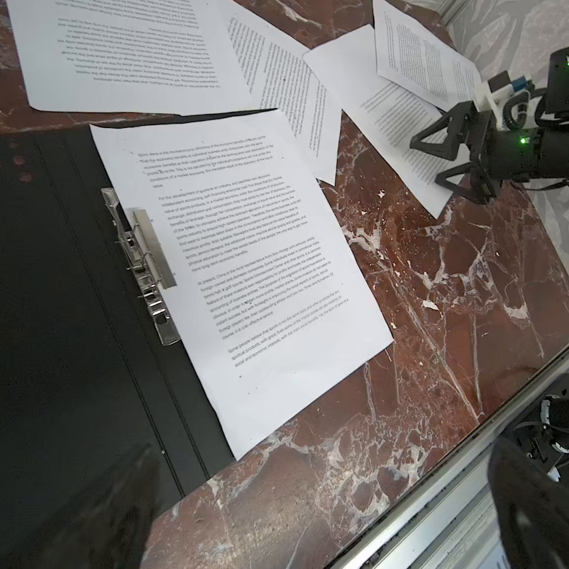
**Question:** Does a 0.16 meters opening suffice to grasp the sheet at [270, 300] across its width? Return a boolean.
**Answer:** false

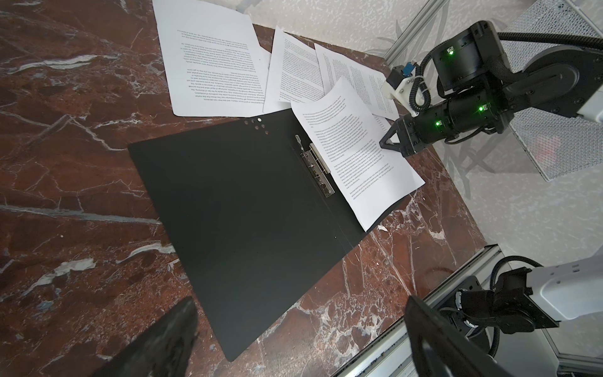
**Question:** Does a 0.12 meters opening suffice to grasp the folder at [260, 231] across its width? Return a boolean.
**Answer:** false

